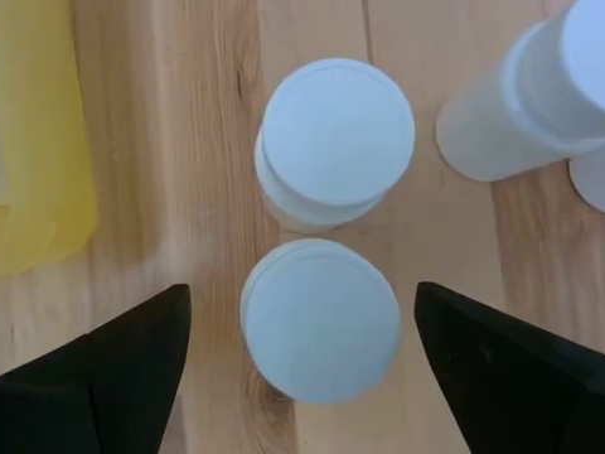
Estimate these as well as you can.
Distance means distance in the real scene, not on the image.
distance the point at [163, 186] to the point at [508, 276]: 144 millimetres
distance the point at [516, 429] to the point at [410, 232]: 102 millimetres
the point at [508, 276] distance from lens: 169 millimetres
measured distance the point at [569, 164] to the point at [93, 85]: 197 millimetres
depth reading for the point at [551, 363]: 65 millimetres
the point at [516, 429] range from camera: 72 millimetres
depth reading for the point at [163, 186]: 162 millimetres
